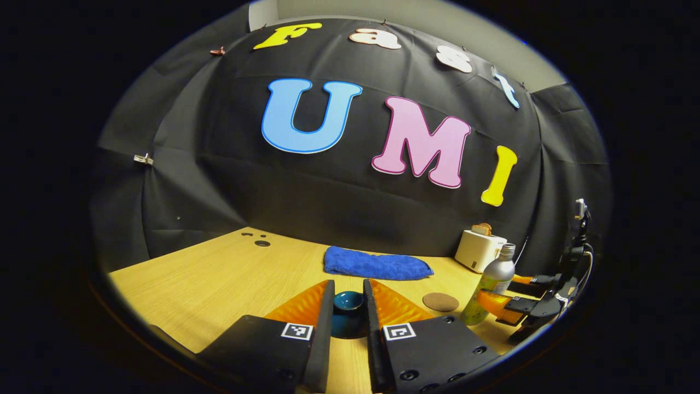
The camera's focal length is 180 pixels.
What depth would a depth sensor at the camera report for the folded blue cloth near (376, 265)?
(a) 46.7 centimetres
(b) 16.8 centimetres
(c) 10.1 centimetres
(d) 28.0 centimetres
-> (a)
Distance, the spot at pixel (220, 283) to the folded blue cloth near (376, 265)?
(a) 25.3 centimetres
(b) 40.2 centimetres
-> (b)
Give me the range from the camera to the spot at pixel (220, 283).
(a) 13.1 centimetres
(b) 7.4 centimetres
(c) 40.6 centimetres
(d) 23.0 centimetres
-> (d)
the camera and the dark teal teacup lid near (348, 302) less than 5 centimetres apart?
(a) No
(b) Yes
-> (a)
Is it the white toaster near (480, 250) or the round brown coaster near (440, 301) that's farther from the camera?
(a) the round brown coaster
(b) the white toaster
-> (b)
